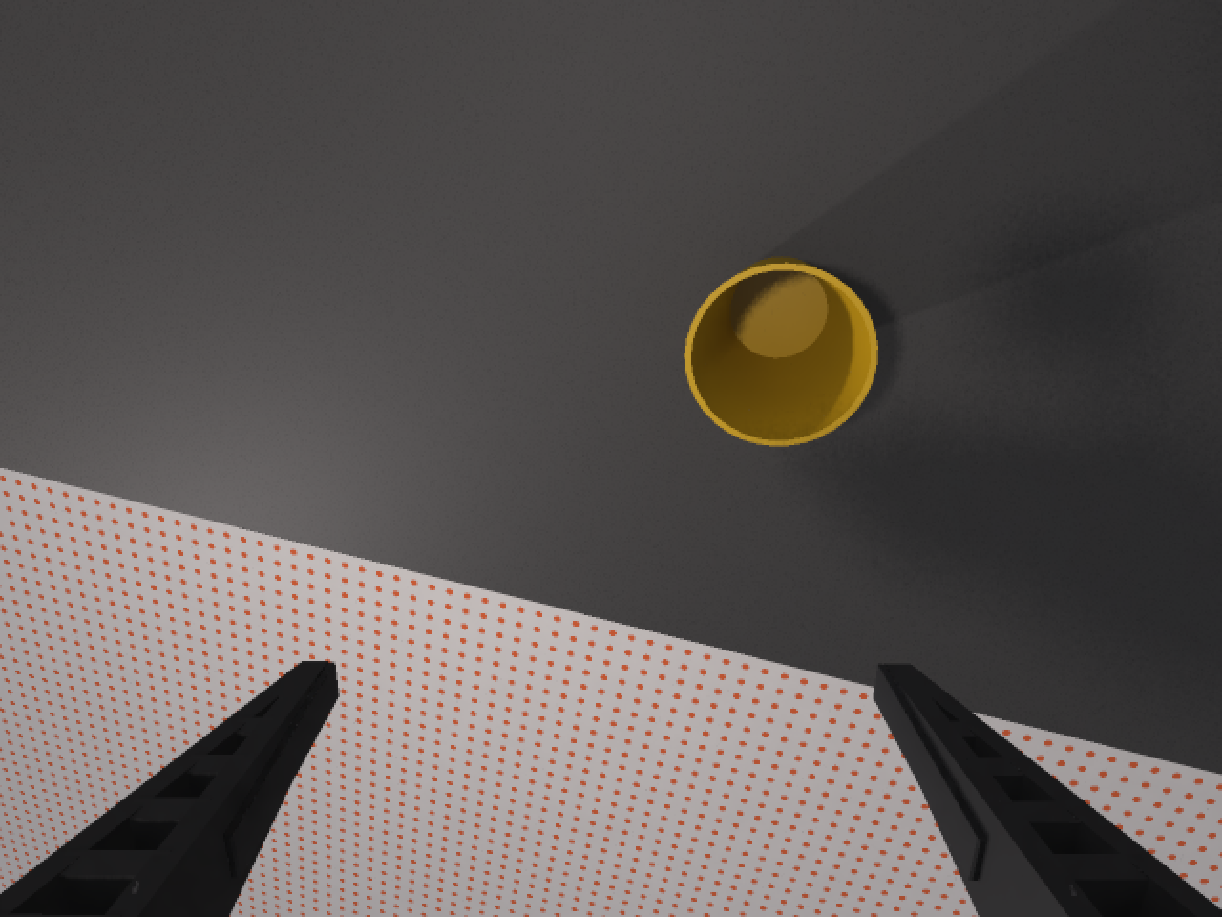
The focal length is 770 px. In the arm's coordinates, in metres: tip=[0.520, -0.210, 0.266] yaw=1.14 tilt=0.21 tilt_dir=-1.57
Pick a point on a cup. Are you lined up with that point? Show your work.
Cup: at (781, 352)
Where the gripper would land: (722, 292)
Gap right in the image ~ 0.033 m
Gap up in the image ~ -0.053 m
Image right, in the arm's axes = (cos(yaw), sin(yaw)) = (cos(1.14), sin(1.14)) = (0.418, 0.909)
Image up, in the arm's axes = (-sin(yaw), cos(yaw)) = (-0.909, 0.418)
Move = gap right * image right + gap up * image up = 0.033 * (0.418, 0.909) + (-0.053) * (-0.909, 0.418) = (0.062, 0.008) m
New position = tip + move = (0.520, -0.210) + (0.062, 0.008) = (0.582, -0.202) m
Distance to move = sqrt(0.062**2 + 0.008**2) = 0.063 m
Lined up (within 0.02 m)? 0.063 >= 0.02, so no
